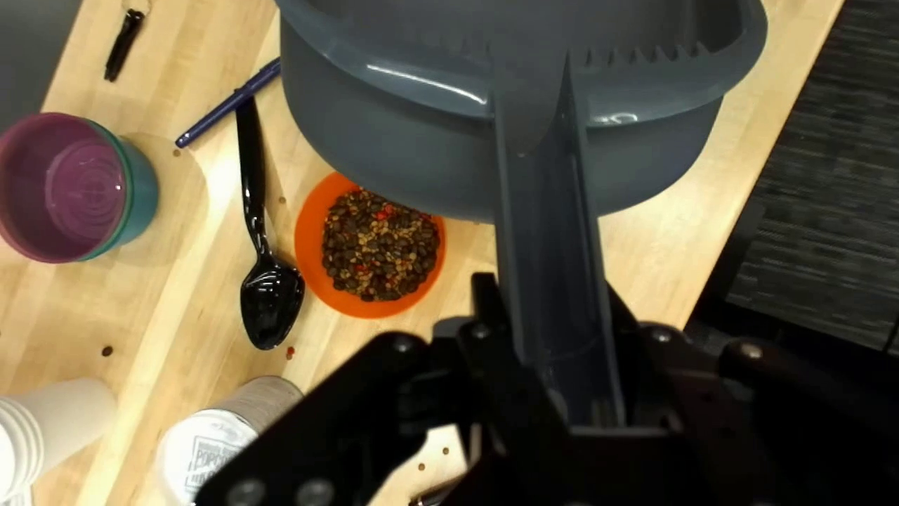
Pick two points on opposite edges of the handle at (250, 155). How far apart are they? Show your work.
Actual size ≈ 13.8 cm
Opposite edges: (247, 100), (258, 254)
Apparent size = √((258 − 247)² + (254 − 100)²) = 154 px
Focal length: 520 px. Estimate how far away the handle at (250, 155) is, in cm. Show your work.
Distance = focal length × actual size / apparent size = 520 × 13.8 / 154 = 46.6 cm
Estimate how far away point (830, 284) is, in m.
1.382
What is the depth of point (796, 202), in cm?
137.2
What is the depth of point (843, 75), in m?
1.343
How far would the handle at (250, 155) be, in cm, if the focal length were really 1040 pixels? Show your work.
Distance = focal length × actual size / apparent size = 1040 × 13.8 / 154 = 93.2 cm
